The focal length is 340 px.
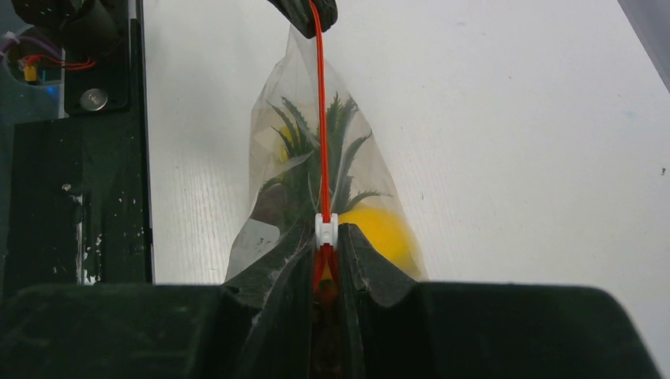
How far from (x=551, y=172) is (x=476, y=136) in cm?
10.3

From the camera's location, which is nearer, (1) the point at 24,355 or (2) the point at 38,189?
(1) the point at 24,355

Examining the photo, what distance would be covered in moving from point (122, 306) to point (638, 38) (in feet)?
2.314

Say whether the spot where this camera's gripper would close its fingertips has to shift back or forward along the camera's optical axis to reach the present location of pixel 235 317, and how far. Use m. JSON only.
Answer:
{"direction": "back", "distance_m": 0.111}

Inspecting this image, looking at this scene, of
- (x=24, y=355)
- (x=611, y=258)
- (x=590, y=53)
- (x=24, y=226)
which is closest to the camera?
(x=24, y=355)

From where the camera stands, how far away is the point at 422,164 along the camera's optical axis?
1.350 ft

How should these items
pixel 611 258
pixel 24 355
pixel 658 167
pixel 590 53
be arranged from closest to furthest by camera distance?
pixel 24 355, pixel 611 258, pixel 658 167, pixel 590 53

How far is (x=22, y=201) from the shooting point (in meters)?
0.360

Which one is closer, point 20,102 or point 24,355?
point 24,355

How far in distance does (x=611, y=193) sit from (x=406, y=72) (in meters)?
0.298

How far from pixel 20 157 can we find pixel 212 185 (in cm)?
21.5

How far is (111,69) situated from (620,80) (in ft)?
2.218

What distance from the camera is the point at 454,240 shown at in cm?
38.5

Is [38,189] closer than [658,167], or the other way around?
[38,189]

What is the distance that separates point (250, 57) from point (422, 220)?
0.298m

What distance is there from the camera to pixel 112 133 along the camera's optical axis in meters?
0.392

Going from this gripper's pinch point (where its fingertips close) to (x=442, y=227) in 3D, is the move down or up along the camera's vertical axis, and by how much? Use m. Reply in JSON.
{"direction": "down", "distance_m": 0.026}

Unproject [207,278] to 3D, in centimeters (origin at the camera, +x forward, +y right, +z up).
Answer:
(35.4, -13.0, -9.4)

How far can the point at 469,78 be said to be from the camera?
1.495 ft

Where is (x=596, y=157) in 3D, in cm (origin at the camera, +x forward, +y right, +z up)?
(43.2, 33.9, 3.9)

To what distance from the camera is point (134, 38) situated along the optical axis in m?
0.432

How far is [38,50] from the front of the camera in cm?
41.4

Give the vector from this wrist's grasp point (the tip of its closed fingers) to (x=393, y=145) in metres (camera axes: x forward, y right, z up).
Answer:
(0.267, 0.076, 0.070)

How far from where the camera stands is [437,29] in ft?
1.565

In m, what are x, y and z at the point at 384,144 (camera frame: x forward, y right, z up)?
(0.416, 0.063, 0.053)

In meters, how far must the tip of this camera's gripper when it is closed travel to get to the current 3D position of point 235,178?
0.264

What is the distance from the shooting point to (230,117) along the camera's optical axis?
412 millimetres
